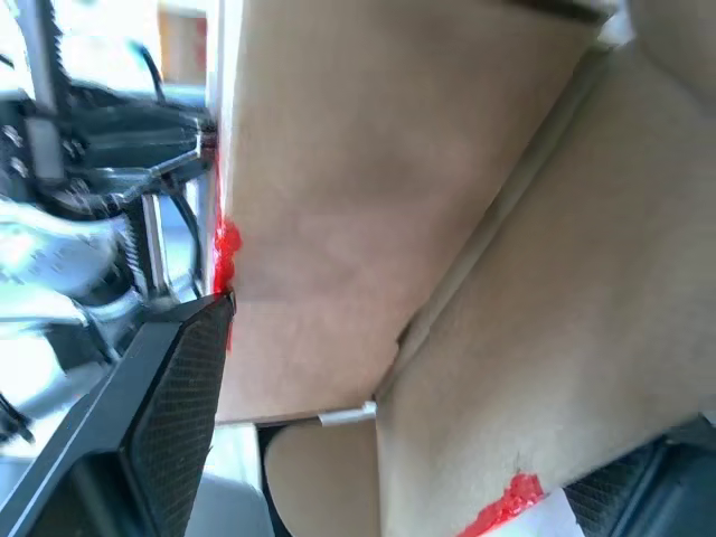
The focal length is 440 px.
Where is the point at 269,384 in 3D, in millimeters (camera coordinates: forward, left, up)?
(125, 23, -33)

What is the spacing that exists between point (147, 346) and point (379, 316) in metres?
0.062

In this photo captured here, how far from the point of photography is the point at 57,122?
135 millimetres

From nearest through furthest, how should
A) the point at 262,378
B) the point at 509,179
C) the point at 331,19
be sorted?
the point at 331,19
the point at 509,179
the point at 262,378

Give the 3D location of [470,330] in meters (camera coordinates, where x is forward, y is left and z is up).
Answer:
(0.097, -0.026, -0.014)

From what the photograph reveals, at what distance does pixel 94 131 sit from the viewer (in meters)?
0.136

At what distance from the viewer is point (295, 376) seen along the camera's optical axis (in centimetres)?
12.7

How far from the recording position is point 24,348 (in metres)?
0.312

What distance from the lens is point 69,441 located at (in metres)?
0.057

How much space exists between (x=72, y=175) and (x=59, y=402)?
0.234 meters

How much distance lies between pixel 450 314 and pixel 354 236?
0.109ft

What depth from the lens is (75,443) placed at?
56 millimetres

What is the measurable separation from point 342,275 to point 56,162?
0.103m

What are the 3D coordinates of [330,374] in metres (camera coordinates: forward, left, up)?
(0.131, 0.006, -0.032)

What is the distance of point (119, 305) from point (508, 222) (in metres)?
0.285

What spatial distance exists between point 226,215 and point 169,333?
23 millimetres

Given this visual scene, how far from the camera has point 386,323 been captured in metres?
0.120

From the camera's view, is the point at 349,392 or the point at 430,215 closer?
the point at 430,215

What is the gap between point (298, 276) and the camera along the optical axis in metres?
0.096

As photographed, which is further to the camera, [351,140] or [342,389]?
[342,389]

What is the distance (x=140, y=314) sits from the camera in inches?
12.04

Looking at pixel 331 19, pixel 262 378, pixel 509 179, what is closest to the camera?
pixel 331 19

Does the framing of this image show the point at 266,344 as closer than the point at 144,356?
No
